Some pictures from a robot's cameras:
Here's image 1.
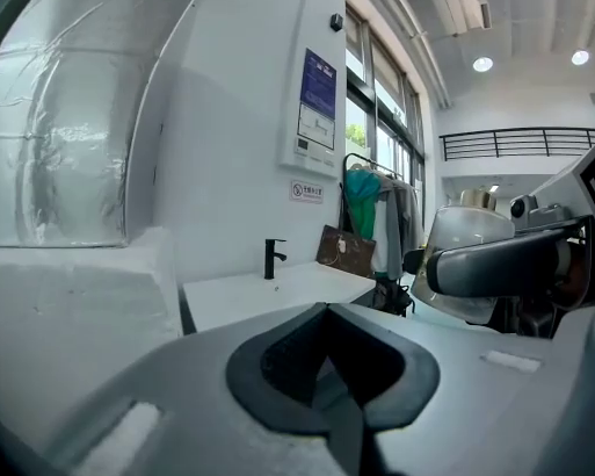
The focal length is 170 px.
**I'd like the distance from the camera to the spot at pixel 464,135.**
I'd say 268.4 centimetres.

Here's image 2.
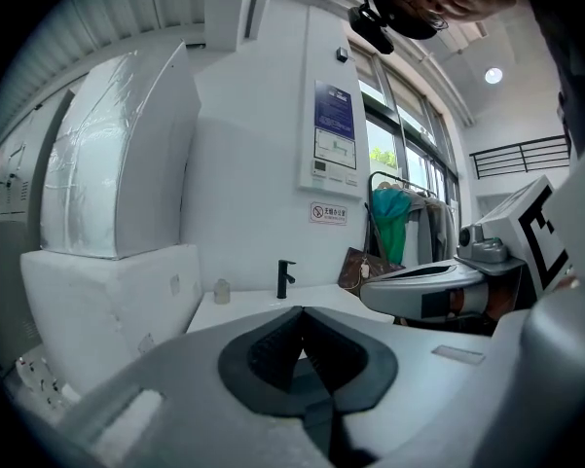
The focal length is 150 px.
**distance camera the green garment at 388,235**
About 79.4 centimetres.

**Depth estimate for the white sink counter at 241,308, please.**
Approximately 45.6 centimetres.

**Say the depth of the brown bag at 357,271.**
70.4 centimetres.

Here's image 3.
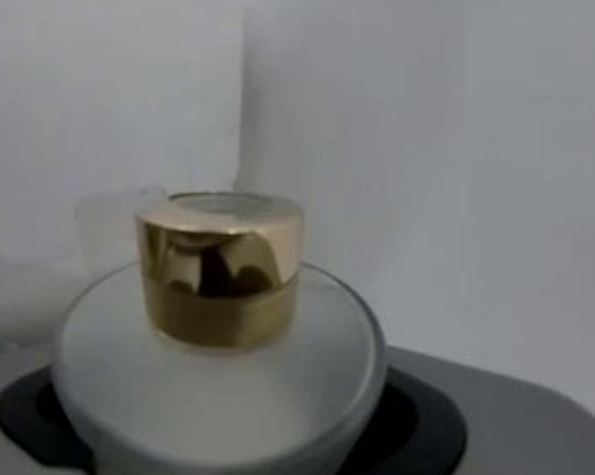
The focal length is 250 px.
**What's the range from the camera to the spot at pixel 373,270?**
Roughly 13.2 centimetres.

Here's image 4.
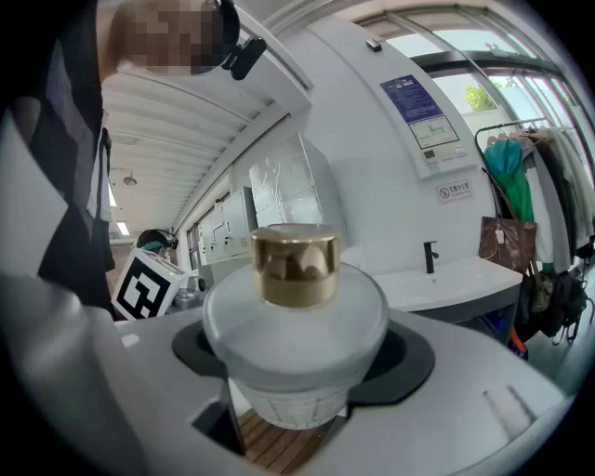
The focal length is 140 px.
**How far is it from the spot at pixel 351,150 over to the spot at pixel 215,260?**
Just about 139.2 centimetres.

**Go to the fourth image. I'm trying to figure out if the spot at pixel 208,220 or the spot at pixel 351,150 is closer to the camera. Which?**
Closer: the spot at pixel 351,150

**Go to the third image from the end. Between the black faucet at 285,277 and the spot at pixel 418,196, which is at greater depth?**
The spot at pixel 418,196, by depth.

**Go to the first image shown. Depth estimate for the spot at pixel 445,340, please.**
Somewhere near 5.3 centimetres.

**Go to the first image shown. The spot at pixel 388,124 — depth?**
That's 199.9 centimetres.

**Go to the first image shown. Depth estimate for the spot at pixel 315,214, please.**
101.6 centimetres or so.

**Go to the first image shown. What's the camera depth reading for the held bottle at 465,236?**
8.6 centimetres from the camera.

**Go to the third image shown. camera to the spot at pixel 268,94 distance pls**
About 14.7 centimetres from the camera.

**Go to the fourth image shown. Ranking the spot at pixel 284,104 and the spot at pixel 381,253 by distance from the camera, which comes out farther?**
The spot at pixel 284,104 is farther.

